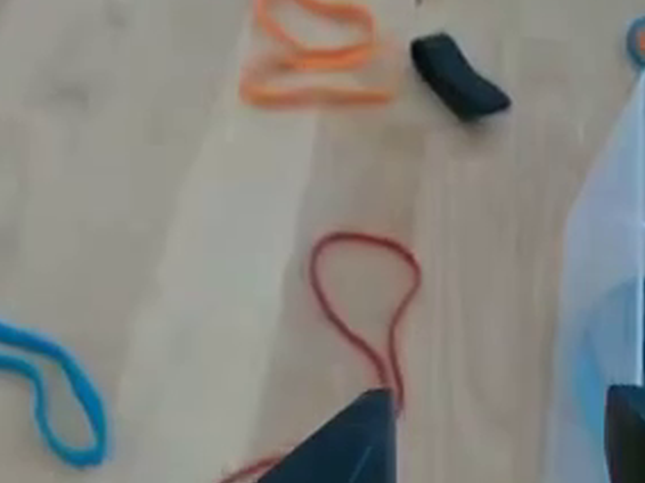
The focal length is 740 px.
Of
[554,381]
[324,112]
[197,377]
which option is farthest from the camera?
[324,112]

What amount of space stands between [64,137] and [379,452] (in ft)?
0.85

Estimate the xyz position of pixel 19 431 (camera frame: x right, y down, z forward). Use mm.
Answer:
(-94, 60, 243)

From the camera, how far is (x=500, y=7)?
411 millimetres

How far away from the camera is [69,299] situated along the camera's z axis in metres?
0.27

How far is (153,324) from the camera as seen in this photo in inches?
10.65

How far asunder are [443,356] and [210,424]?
90 mm

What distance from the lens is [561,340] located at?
0.961 ft

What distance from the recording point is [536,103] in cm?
37.2

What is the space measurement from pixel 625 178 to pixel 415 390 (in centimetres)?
11.1

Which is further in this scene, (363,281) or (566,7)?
(566,7)

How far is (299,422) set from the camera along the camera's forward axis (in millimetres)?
258

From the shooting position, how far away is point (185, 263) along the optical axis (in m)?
0.29

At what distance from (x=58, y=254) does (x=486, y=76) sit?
8.73 inches

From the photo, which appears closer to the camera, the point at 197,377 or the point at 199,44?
the point at 197,377

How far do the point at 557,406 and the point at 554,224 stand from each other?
0.09 meters

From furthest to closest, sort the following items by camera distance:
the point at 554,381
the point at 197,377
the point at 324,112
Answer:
the point at 324,112 → the point at 554,381 → the point at 197,377

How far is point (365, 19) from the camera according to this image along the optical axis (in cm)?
38.4

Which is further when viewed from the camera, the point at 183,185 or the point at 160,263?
the point at 183,185

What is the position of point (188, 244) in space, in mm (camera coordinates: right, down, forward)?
(-50, 2, 291)

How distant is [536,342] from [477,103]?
120 millimetres

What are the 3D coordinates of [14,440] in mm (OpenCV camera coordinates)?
(-94, 62, 241)

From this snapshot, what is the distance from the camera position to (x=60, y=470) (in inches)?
9.37
